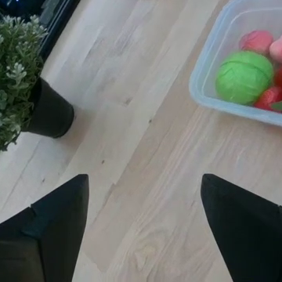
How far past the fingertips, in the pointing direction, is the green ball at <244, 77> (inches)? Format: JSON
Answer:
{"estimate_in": 5.5}
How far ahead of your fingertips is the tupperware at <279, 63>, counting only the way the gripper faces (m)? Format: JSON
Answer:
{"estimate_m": 0.157}
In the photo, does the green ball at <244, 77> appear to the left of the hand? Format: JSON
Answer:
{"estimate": false}
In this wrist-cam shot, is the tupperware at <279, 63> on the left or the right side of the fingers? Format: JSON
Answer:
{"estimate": "right"}
